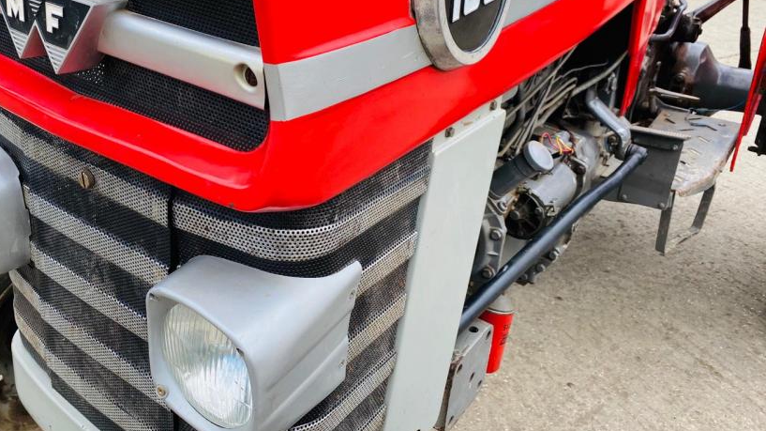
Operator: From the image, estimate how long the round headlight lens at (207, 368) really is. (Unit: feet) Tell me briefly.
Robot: around 0.5 feet
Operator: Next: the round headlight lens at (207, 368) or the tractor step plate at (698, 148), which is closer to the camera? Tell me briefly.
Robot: The round headlight lens, by the look of it.
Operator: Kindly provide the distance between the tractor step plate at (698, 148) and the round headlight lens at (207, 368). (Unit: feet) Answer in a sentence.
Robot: The distance is about 4.7 feet.
